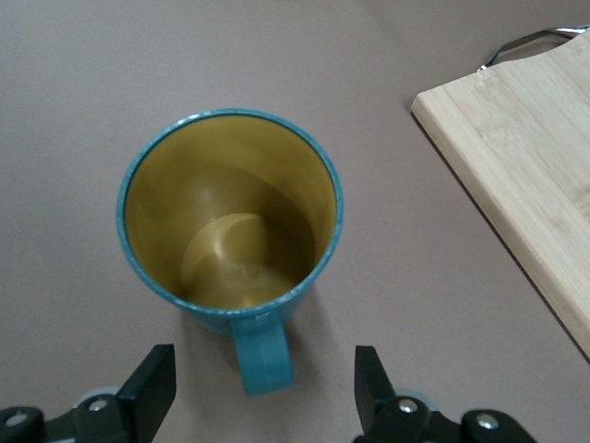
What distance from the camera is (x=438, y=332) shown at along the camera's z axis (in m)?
0.227

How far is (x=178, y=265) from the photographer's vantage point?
21.8 centimetres

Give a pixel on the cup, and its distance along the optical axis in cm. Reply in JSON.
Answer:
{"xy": [231, 222], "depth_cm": 23.4}

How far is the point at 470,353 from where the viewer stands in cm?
22.3

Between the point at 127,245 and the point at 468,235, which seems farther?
the point at 468,235

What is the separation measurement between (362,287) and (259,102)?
14.8cm

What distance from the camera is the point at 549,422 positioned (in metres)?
0.212

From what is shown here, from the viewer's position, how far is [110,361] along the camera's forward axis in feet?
0.682

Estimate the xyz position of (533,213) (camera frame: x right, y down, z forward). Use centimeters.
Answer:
(14.8, -0.5, 24.7)

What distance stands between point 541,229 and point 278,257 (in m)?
0.161

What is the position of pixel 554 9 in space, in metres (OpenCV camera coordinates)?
(0.225, -0.184, 0.348)

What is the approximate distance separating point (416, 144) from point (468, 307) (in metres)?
0.115

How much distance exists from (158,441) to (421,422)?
14.7 centimetres

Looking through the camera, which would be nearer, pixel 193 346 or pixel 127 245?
pixel 127 245

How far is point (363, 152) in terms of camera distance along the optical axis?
0.895 feet

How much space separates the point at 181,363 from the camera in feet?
0.690

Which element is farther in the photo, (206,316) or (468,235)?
(468,235)

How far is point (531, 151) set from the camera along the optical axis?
0.265 m
